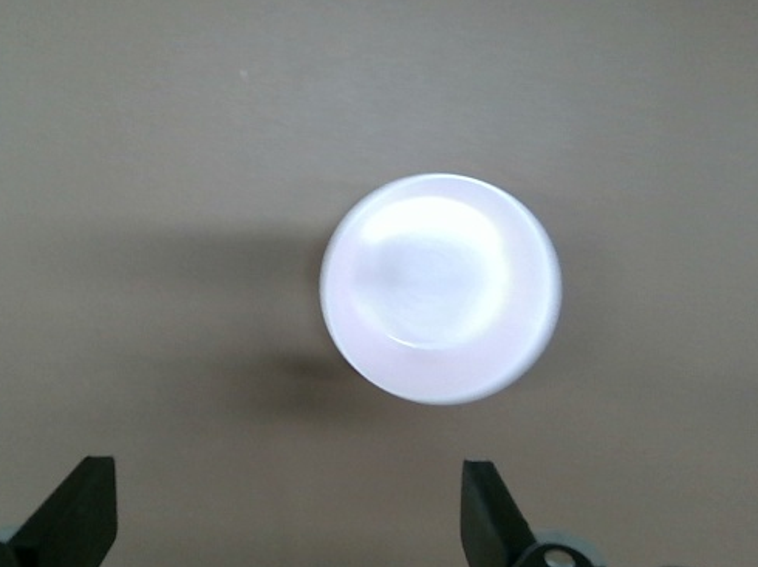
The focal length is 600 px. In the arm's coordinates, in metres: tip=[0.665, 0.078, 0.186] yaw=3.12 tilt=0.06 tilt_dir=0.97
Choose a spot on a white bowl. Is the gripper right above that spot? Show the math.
White bowl: pixel (441, 274)
Where the gripper would land: (321, 306)
Gap right in the picture ≈ 0.071 m
Gap up in the picture ≈ 0.019 m
Picture right, in the arm's axes = (cos(yaw), sin(yaw)) = (cos(3.12), sin(3.12)) = (-1.000, 0.022)
Picture up, in the arm's axes = (-sin(yaw), cos(yaw)) = (-0.022, -1.000)
Move = gap right × picture right + gap up × picture up = 0.071 × (-1.000, 0.022) + 0.019 × (-0.022, -1.000) = (-0.071, -0.017) m
New position = tip + move = (0.665, 0.078) + (-0.071, -0.017) = (0.594, 0.061) m
Length of the move = √((-0.071)² + (-0.017)²) = 0.073 m
Lined up (within 0.02 m)? 0.073 ≥ 0.02, so no
